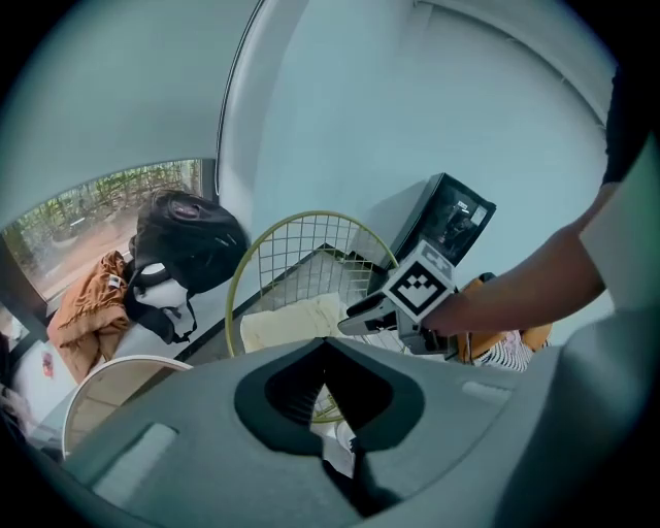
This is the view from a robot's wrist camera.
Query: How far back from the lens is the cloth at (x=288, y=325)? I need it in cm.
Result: 34.0 cm
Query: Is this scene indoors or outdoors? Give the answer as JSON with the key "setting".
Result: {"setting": "indoors"}
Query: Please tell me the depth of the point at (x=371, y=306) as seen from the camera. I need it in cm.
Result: 28.5 cm
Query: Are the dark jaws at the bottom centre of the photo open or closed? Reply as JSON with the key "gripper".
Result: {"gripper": "open"}
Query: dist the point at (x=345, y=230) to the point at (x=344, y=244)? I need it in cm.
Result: 15.7 cm
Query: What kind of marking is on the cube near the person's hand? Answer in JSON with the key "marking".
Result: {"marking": "black and white square marker pattern"}
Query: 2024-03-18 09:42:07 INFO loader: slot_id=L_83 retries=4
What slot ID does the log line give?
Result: The slot ID in the log line is L_83.
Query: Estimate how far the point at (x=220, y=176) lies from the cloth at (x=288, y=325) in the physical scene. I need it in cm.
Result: 63.2 cm
